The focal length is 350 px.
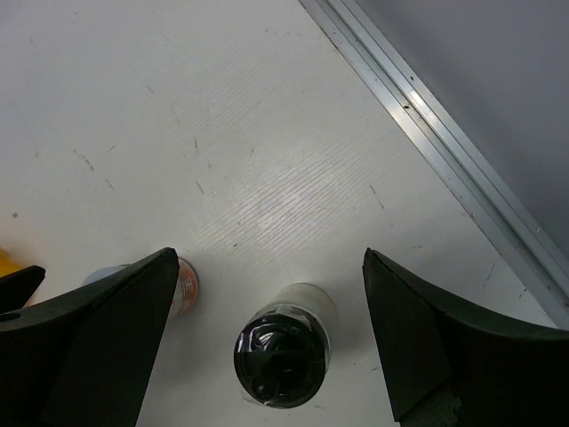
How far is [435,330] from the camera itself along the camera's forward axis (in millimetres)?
83

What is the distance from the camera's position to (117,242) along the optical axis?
14.57 inches

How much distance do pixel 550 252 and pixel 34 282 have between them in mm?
446

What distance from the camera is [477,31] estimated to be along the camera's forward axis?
1.087 ft

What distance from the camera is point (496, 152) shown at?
1.077ft

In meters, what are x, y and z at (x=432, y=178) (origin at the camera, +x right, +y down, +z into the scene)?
(0.132, -0.036, 0.310)

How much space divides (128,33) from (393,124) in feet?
0.970

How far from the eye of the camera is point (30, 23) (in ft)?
1.295

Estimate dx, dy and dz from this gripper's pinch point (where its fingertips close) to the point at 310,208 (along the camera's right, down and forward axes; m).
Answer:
(0.031, -0.026, 0.182)

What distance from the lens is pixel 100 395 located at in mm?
87

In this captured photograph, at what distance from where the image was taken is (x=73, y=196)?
0.381 metres

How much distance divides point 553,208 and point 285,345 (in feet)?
0.914

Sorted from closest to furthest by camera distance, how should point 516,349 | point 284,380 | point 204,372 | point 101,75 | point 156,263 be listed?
point 516,349
point 156,263
point 284,380
point 204,372
point 101,75

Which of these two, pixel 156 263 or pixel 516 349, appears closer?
pixel 516 349

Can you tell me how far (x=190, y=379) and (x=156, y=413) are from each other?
0.177 feet

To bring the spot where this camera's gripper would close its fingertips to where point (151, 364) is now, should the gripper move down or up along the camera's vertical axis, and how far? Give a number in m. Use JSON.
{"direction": "down", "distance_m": 0.035}

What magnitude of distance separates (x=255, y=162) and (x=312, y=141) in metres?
0.059

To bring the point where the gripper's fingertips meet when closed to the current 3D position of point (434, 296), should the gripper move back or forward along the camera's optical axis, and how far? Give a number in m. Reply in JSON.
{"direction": "back", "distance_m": 0.054}

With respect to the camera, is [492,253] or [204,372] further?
[204,372]

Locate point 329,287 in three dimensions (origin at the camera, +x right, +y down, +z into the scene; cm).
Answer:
(4.2, 6.4, 32.7)

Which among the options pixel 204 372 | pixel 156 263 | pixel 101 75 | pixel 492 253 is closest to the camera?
pixel 156 263

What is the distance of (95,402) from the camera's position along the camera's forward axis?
85 millimetres

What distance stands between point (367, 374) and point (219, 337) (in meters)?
0.147

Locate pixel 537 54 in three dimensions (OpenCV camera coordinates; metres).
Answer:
(0.235, -0.153, 0.321)

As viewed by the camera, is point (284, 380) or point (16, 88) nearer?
point (284, 380)

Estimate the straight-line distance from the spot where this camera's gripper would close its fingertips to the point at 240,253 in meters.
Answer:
0.199

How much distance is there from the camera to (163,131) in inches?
14.24
